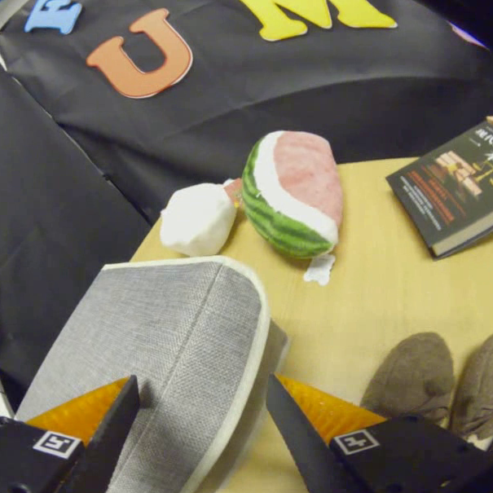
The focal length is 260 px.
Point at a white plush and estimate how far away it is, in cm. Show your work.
Location: (196, 217)
Edge pixels: (160, 220), (235, 220)
Size in pixels = 235 − 160 = 75 px
True size ≈ 13.5 cm
Depth = focal length × true size / size in pixels = 260 × 13.5 / 75 = 46.8 cm
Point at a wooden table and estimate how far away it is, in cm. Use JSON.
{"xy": [398, 292], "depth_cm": 25.3}
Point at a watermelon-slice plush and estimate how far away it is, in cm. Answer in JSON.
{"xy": [296, 195], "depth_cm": 30.8}
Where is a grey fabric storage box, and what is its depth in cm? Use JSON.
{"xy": [171, 350], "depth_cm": 15.9}
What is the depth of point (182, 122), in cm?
63.8
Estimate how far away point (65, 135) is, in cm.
77.0
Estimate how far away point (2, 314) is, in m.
0.757
